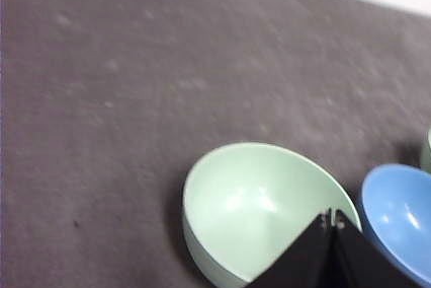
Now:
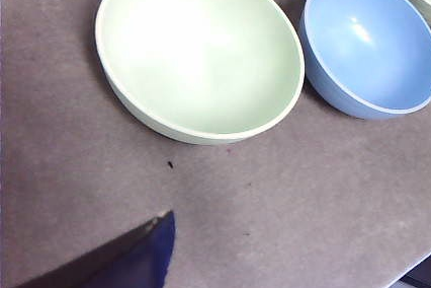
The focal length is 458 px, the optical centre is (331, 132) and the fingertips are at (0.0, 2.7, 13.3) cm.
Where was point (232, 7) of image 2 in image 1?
[298, 186]
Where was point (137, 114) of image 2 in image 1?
[205, 266]
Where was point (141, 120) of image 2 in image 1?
[206, 275]
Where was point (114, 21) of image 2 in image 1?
[199, 186]
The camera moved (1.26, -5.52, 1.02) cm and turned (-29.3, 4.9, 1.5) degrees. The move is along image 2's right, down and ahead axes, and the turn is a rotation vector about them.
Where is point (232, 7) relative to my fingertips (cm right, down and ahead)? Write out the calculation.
Match in image 1: (298, 186)
Lens distortion: small
With the camera's turn undone = (298, 186) rotated by (29.3, -4.9, -1.5) degrees = (252, -58)
Shift in y = -58 − 7 = -65 px
Pixels from centre = -58 − 132 = -190 px
Depth = (focal length × move down − pixels from centre × move ahead) ÷ shift = (458 × (-5.52) − (-190) × 1.02) ÷ (-65) = (-2528.16 − (-193.8)) ÷ (-65) = -2334.36 ÷ (-65) = 35.9 cm
Right of the camera = (x − centre x) × depth ÷ focal length = (232 − 331) × 35.9 ÷ 458 = -7.8 cm
Down from the camera = (y − centre y) × depth ÷ focal length = (7 − 132) × 35.9 ÷ 458 = -9.8 cm
From the fingertips = (right, down, depth) − fingertips = (-7.8, -9.8, 35.9) − (0.0, 2.7, 13.3) = (-7.8, -12.5, 22.6) cm
Would closing now pinch that exact spot? no
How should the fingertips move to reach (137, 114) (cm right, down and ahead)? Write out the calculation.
Match in image 1: (205, 266)
Lens distortion: small
With the camera's turn undone = (205, 266) rotated by (29.3, -4.9, -1.5) degrees = (164, 30)
Shift in y = 30 − 114 = -84 px
Pixels from centre = 30 − 132 = -102 px
Depth = (focal length × move down − pixels from centre × move ahead) ÷ shift = (458 × (-5.52) − (-102) × 1.02) ÷ (-84) = (-2528.16 − (-104.04)) ÷ (-84) = -2424.12 ÷ (-84) = 28.9 cm
Right of the camera = (x − centre x) × depth ÷ focal length = (137 − 331) × 28.9 ÷ 458 = -12.2 cm
Down from the camera = (y − centre y) × depth ÷ focal length = (114 − 132) × 28.9 ÷ 458 = -1.1 cm
From the fingertips = (right, down, depth) − fingertips = (-12.2, -1.1, 28.9) − (0.0, 2.7, 13.3) = (-12.2, -3.8, 15.6) cm
Would closing now pinch that exact spot? no
